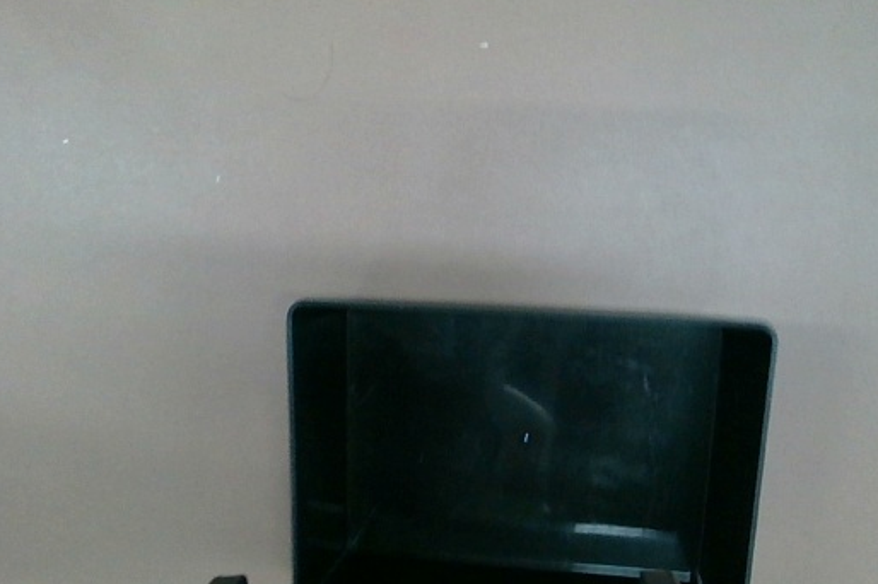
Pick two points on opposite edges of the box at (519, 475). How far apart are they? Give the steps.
Real size ≈ 33.0 cm
Endpoints: (291, 460), (758, 491)
Apparent size = √((758 - 291)² + (491 - 460)²) = 468 px
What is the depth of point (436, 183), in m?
0.528
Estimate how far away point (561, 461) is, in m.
0.552
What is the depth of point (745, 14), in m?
0.482
